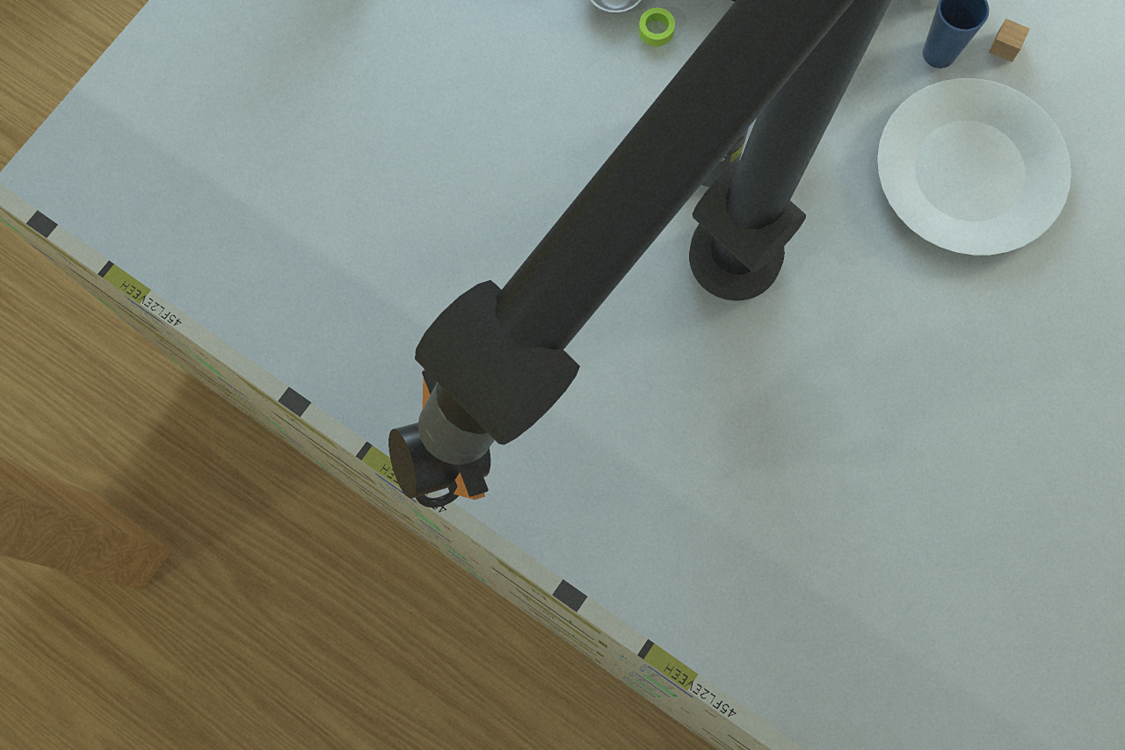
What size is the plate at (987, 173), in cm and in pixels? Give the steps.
Physical size ≈ 25.3 cm
Edges: (886, 123), (1061, 210)
Size in pixels = √((1061 - 886)² + (210 - 123)²) = 195 px
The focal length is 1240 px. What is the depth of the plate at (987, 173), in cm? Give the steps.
Distance from the camera = focal length × physical size / size in pixels = 1240 × 25.3 / 195 = 160.9 cm
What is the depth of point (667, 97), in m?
0.955
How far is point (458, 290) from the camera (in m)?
1.635
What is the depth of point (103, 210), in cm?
167.3
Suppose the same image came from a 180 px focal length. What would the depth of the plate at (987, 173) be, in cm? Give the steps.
Distance from the camera = focal length × physical size / size in pixels = 180 × 25.3 / 195 = 23.4 cm
